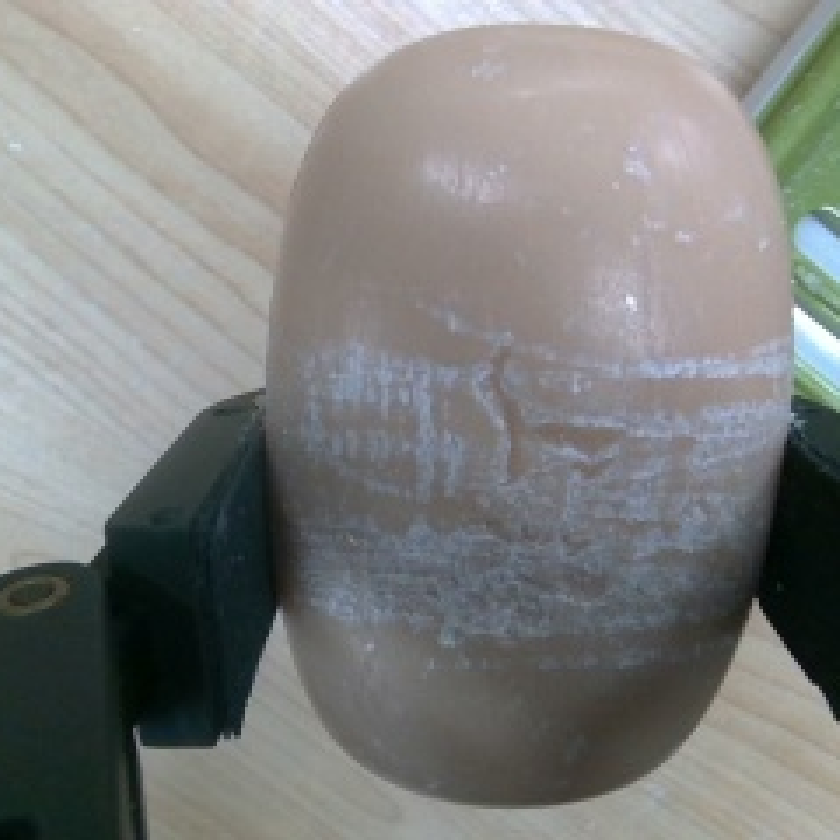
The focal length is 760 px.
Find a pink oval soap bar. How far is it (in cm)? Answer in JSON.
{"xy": [533, 341], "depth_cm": 7.0}
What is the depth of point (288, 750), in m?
0.210
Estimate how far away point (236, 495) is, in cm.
7.7
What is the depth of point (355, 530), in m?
0.079
